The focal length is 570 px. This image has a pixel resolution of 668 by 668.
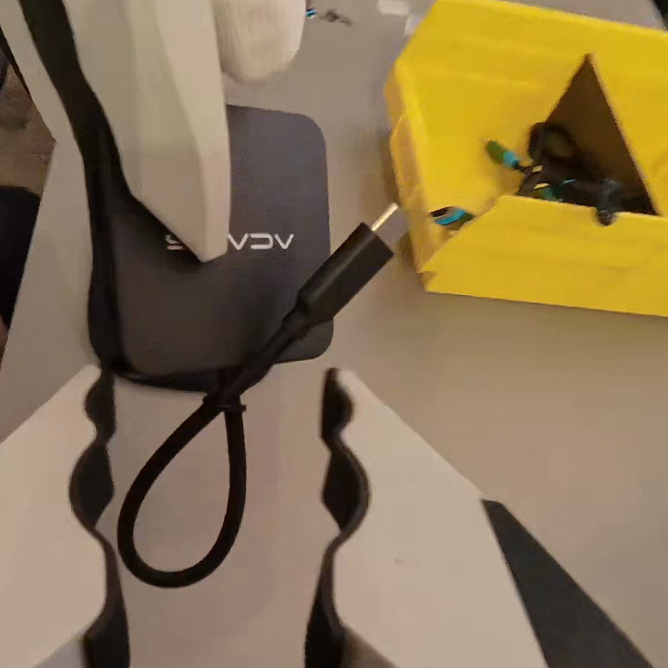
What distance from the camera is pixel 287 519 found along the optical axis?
323 millimetres

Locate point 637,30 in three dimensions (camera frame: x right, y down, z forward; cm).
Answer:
(22.2, -22.5, 55.2)

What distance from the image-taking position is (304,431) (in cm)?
36.1

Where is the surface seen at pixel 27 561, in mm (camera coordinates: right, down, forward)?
(-42, 31, 68)

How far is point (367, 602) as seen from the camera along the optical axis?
0.236 feet

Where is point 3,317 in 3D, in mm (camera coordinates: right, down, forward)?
(-240, -12, 381)

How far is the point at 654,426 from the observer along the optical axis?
0.46 metres

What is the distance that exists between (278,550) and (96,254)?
0.23 metres

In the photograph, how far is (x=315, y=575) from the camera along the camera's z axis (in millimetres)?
309

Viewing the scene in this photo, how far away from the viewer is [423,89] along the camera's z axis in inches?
21.71

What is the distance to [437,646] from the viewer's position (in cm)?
6.8

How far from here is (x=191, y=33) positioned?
105mm

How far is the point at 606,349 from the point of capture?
1.621 ft
